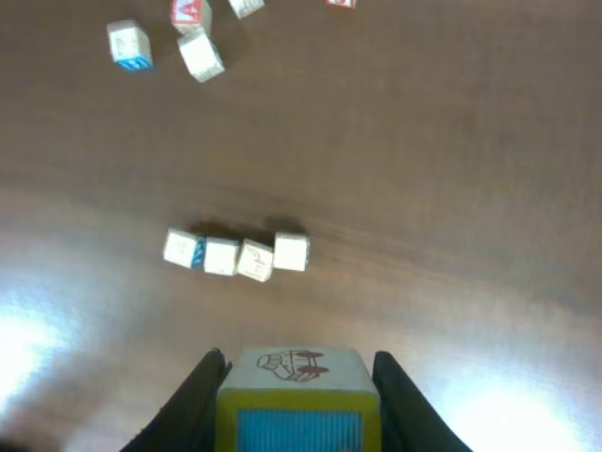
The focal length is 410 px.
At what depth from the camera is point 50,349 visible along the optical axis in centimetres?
46.6

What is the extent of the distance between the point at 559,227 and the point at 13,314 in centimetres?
60.3

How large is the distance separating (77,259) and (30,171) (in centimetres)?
11.6

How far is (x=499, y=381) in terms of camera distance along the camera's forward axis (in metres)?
0.405

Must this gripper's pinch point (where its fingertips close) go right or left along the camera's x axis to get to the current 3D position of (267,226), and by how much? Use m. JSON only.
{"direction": "left", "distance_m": 0.034}

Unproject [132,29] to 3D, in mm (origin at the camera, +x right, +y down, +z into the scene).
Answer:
(-172, -200, 409)

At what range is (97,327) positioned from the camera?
458 mm

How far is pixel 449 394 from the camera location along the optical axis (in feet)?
1.350

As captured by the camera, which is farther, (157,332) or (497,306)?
(157,332)

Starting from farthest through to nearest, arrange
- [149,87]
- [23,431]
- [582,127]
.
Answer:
[23,431] > [149,87] > [582,127]

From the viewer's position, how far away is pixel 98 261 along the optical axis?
1.492ft

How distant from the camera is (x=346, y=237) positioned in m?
0.419

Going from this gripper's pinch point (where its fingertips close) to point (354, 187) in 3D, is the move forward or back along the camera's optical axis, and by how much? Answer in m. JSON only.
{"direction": "forward", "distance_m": 0.322}

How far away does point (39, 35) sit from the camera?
456 millimetres

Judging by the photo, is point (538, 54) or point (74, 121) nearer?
point (538, 54)

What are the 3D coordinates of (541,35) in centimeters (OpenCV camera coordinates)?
(23.2, -18.4, 39.1)

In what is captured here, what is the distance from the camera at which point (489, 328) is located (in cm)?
40.4

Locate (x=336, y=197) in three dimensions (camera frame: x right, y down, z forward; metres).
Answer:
(0.037, -0.029, 0.420)

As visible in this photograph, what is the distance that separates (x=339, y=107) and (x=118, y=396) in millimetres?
401

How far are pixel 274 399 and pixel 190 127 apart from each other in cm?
40.7

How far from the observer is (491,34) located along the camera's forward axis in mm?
397

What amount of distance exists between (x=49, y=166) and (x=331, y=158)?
0.322 metres

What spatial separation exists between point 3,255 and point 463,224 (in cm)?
51.6

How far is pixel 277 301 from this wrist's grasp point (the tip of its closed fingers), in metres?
0.339

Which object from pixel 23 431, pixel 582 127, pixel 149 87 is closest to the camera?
pixel 582 127

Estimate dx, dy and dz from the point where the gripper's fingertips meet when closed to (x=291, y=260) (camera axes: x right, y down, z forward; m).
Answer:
(-0.008, -0.001, 0.301)

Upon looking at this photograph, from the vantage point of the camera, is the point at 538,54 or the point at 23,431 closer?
the point at 538,54
